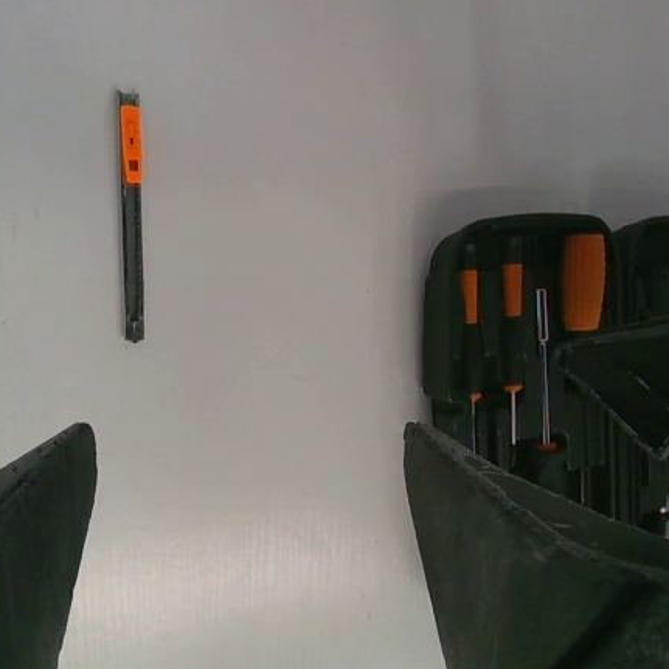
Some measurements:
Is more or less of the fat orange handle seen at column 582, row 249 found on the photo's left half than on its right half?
less
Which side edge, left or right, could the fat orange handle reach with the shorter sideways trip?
right
